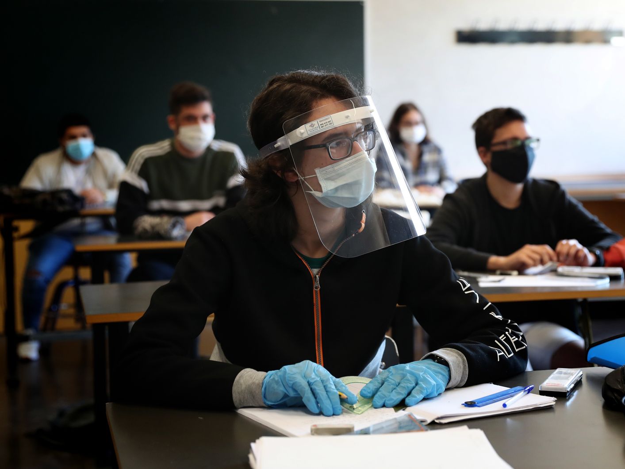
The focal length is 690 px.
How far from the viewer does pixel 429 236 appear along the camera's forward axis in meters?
2.55

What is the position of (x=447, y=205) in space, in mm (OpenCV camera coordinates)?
(511, -108, 2619)

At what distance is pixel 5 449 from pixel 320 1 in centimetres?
418

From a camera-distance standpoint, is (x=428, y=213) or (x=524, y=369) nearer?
(x=524, y=369)

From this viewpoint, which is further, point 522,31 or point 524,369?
point 522,31

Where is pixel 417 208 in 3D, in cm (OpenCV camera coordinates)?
(20, -5, 134)

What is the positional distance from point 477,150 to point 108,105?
3.55 meters

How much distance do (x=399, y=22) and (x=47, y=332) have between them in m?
3.72

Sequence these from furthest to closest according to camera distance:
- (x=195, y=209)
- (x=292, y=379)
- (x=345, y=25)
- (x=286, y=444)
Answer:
(x=345, y=25)
(x=195, y=209)
(x=292, y=379)
(x=286, y=444)

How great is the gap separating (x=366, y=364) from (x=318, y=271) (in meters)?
0.21

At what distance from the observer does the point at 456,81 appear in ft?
19.5

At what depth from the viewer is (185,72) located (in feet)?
18.0

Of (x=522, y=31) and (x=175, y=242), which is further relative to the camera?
(x=522, y=31)

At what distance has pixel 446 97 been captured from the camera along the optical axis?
234 inches

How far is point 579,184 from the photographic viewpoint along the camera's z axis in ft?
19.3

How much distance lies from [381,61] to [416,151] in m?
1.03

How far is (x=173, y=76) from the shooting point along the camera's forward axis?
546cm

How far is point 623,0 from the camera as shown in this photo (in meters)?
6.07

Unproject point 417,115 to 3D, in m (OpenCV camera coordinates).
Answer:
(0.79, -0.89, 5.18)

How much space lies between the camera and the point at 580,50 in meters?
6.11

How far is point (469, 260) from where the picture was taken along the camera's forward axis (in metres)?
2.36

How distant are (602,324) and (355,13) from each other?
3087 mm

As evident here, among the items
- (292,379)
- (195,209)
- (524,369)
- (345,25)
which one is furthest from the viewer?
(345,25)
